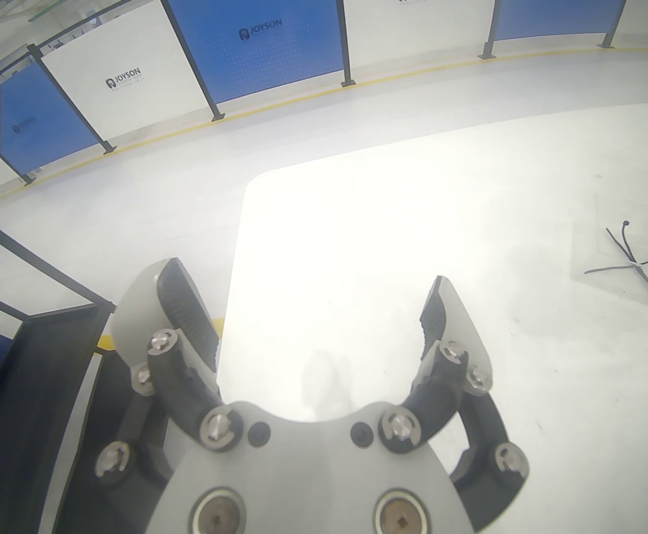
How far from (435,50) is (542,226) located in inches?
125.81

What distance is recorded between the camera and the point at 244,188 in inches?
70.78

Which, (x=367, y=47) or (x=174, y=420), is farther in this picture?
(x=367, y=47)

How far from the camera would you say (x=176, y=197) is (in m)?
1.921

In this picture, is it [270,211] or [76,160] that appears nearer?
[270,211]

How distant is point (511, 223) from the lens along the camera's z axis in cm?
29.1

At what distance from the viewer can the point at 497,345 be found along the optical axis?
0.217 meters

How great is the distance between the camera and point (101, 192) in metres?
2.312

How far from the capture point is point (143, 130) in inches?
111.73

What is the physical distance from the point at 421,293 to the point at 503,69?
3.156 meters

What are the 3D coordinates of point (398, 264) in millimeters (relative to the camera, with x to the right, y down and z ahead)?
(101, -3, 293)

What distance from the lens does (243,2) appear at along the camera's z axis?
1.936 meters

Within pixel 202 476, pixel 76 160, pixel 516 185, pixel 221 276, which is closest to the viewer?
pixel 202 476

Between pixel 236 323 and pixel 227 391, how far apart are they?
76mm

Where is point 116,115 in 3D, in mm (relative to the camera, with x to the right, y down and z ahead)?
(-2266, -1735, 2598)

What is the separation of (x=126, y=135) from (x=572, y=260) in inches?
159.20

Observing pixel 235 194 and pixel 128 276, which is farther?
pixel 235 194

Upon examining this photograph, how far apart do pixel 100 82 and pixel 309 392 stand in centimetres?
364.5

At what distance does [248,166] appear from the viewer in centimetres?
197.1

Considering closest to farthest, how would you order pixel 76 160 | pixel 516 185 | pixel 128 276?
1. pixel 516 185
2. pixel 128 276
3. pixel 76 160

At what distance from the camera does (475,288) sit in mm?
253

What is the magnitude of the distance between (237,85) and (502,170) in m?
3.034

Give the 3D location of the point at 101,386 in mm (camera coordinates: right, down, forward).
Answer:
(-869, 486, 930)
